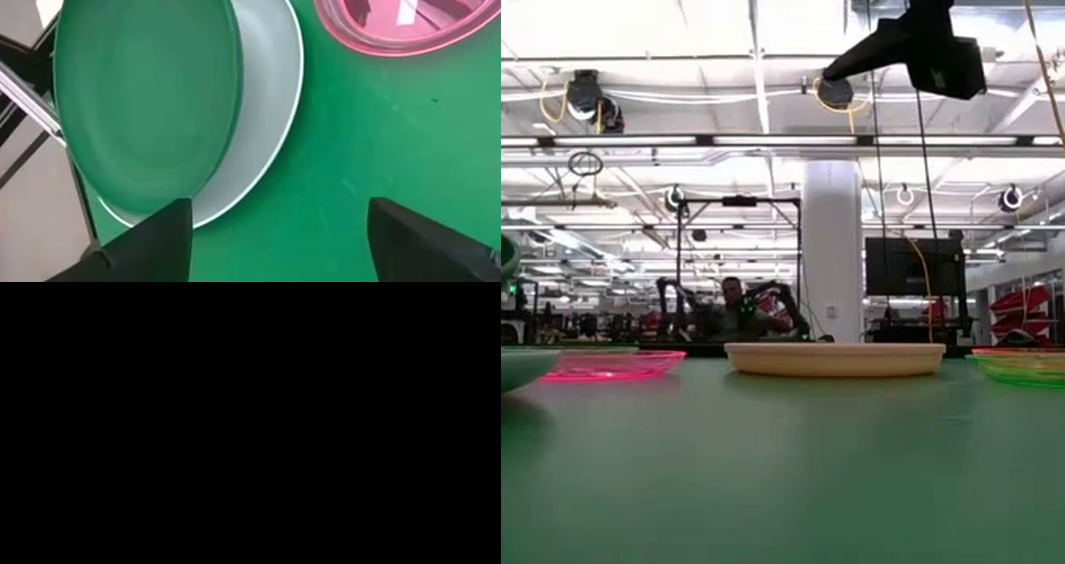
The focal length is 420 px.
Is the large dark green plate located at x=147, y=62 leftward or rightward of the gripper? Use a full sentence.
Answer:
To grasp the large dark green plate located at x=147, y=62, the jaws have to slide left.
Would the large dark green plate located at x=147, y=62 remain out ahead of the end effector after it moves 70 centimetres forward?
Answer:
no
